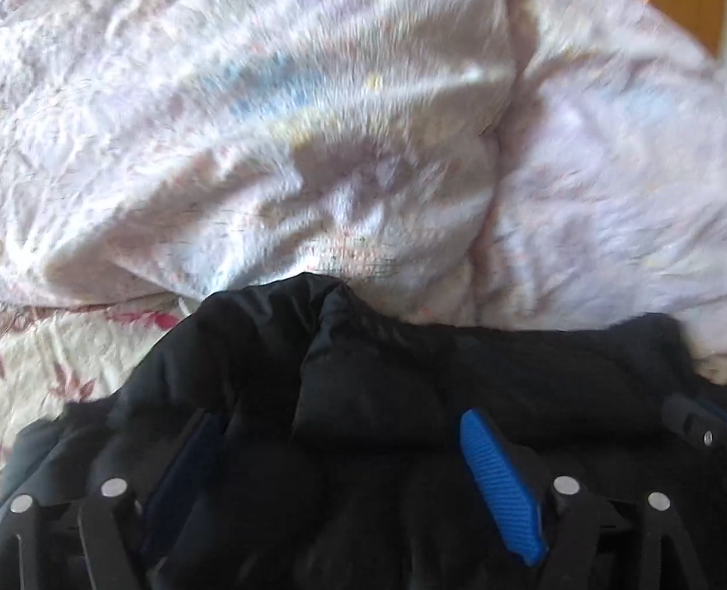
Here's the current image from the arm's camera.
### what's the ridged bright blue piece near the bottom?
a gripper finger pad

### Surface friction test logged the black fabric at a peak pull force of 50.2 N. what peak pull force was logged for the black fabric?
The black fabric's logged peak pull force was 50.2 N.

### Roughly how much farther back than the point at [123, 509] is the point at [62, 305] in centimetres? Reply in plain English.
The gap is 13.0 cm.

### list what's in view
Dark puffy garment or fabric, pale multicoloured bedding, a cream cloth with red floral print, and gripper fingers with blue pads.

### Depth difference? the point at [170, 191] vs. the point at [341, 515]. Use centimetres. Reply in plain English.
7.4 cm, approximately.

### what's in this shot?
A gripper with blue finger pads is over a black, padded-looking piece of fabric lying beside a rumpled pale bedcover.

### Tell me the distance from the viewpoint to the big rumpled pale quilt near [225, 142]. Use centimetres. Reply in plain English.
Close to 16.1 cm.

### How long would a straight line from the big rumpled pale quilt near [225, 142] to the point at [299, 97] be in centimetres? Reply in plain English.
Just about 4.4 cm.

